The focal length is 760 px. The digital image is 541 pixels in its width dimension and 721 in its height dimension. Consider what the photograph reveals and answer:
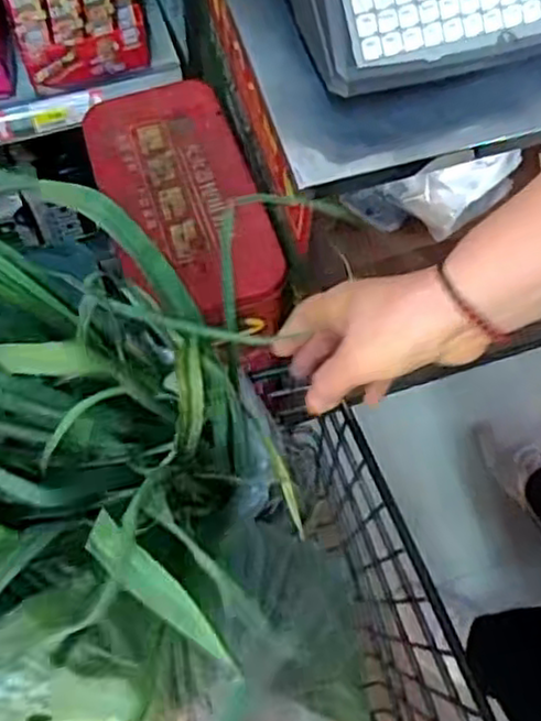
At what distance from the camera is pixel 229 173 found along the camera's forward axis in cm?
84.2

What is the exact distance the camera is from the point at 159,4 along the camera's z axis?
3.331 ft

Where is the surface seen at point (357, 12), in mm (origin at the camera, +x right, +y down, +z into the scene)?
(63, -252, 509)

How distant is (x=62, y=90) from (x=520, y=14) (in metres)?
0.587

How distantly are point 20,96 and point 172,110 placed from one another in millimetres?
196

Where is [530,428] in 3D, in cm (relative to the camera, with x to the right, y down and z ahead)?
(40.2, 9.3, 120.1)

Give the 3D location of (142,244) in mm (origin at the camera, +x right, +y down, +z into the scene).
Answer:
(-82, -78, 483)

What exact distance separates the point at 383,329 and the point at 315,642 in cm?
21.0

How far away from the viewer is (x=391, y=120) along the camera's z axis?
1.902ft

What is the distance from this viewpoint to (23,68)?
0.863 meters

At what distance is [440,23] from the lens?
1.723 feet

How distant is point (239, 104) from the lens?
0.805 meters

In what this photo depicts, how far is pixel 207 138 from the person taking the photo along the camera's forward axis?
2.807ft

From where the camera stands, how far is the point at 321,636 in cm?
52.2

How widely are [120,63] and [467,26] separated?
51.1cm

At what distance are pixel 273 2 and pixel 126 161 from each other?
31.2cm

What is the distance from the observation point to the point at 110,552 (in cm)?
36.1
